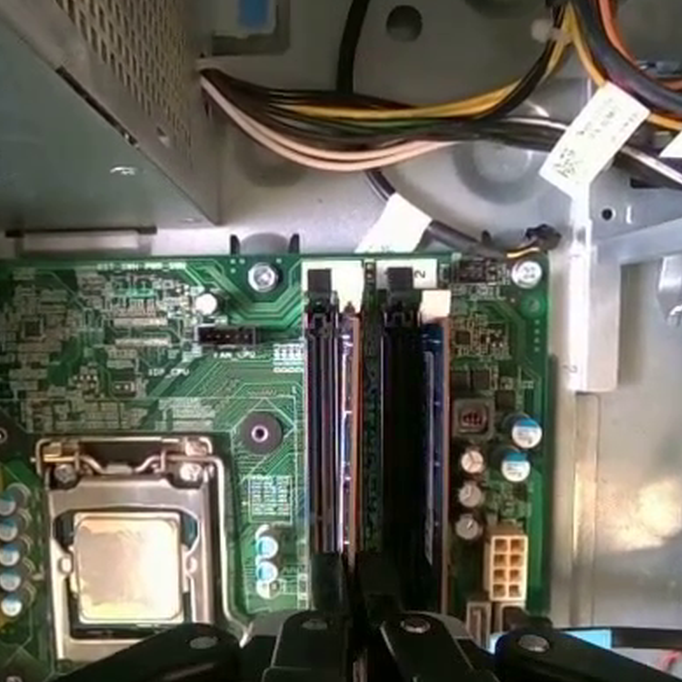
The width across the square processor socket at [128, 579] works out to 3 cm.
